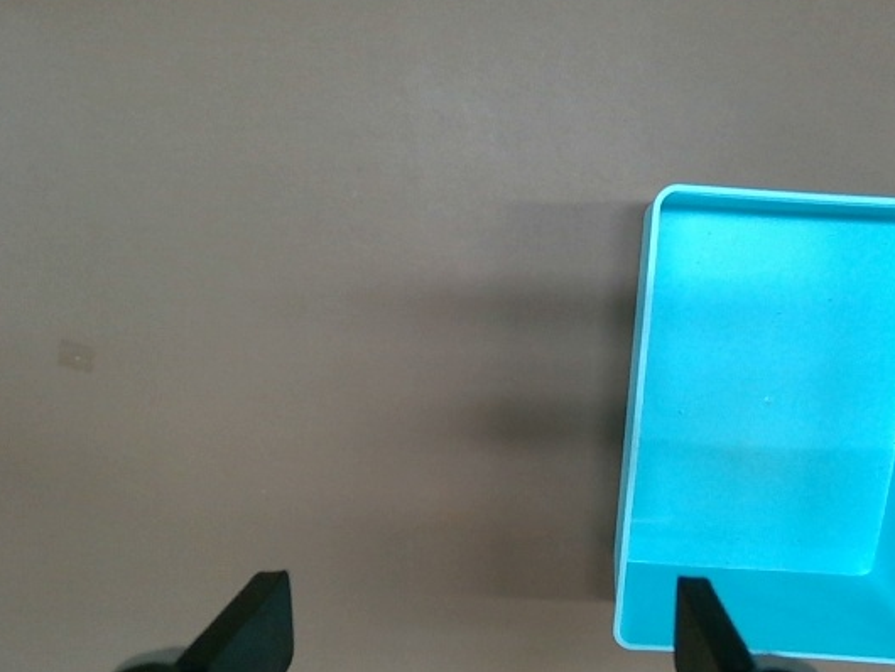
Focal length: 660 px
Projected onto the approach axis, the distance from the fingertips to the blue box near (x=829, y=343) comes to 35.4 cm.
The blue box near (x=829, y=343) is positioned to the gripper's right.
